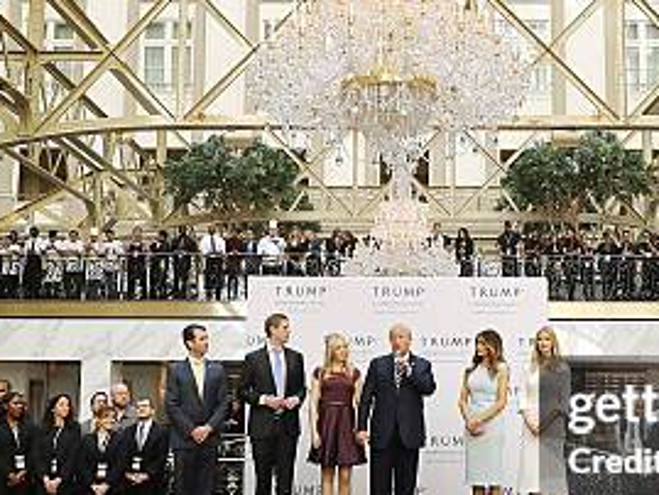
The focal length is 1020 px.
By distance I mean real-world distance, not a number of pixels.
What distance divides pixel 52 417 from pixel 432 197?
13301 millimetres

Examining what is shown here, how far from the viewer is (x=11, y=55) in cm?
1395

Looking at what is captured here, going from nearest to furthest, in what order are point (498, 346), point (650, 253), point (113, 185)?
1. point (498, 346)
2. point (650, 253)
3. point (113, 185)

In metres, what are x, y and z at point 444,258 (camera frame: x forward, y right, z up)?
(13.70, 1.56, -0.15)

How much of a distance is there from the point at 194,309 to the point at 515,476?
316 inches

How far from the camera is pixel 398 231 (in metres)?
12.6

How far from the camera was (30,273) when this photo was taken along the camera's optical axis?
610 inches

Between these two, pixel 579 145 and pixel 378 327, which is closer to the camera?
pixel 378 327

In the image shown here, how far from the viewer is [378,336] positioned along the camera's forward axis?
28.9 ft

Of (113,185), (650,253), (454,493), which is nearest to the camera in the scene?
(454,493)

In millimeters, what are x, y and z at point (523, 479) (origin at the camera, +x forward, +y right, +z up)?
(8069, 1551, -1855)

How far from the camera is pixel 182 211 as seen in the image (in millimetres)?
21877

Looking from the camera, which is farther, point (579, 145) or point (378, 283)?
point (579, 145)

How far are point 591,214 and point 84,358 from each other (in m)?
10.3

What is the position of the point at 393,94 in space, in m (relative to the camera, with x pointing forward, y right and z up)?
(8.40, 0.53, 1.26)

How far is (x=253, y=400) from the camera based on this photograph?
7899mm

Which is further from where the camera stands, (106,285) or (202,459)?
(106,285)

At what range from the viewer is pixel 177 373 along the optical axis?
7925mm

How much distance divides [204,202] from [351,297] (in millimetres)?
12357

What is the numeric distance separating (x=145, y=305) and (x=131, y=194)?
31.5 ft

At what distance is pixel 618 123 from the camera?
1299 centimetres

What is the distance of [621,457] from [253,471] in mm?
3730

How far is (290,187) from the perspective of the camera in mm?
20459
